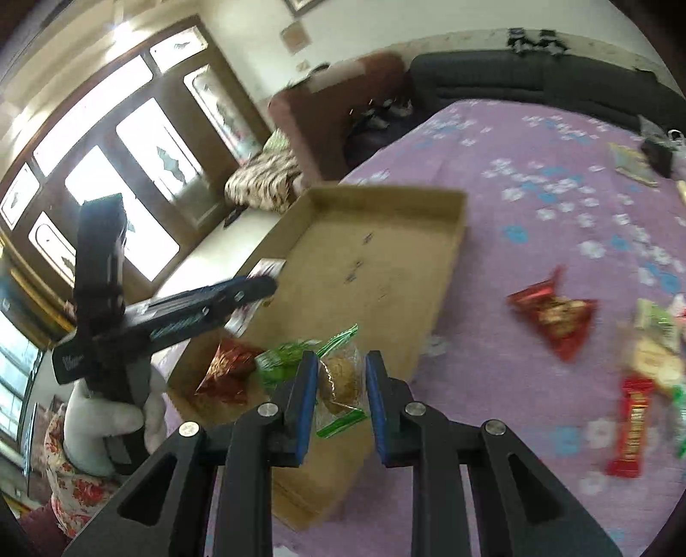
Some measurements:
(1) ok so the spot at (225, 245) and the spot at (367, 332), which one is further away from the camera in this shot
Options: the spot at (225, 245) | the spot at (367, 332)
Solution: the spot at (225, 245)
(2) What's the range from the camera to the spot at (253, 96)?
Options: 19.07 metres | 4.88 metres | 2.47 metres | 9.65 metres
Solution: 2.47 metres
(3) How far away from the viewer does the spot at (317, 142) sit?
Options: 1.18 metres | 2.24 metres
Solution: 1.18 metres
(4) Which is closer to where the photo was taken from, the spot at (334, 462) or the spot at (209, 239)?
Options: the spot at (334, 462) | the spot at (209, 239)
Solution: the spot at (334, 462)
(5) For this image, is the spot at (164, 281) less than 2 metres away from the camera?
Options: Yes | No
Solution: No
